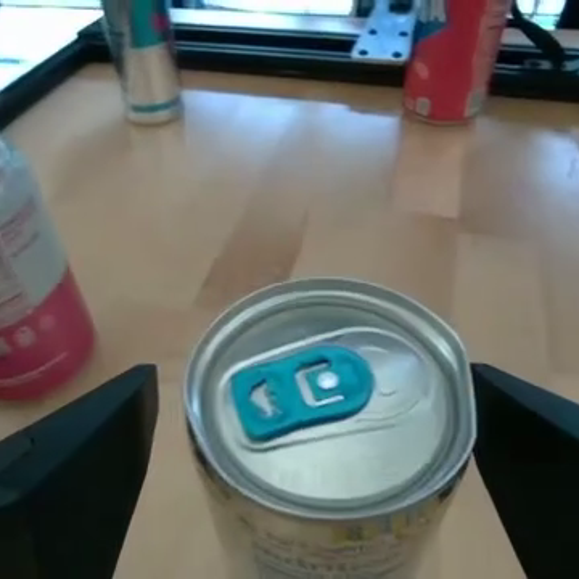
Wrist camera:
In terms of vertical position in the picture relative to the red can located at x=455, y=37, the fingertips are further down.
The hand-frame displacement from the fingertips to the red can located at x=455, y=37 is 13.1 centimeters to the right, 10.2 centimeters up and 31.3 centimeters forward.
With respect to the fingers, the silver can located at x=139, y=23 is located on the left.
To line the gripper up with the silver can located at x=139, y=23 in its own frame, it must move 11.5 centimeters up.
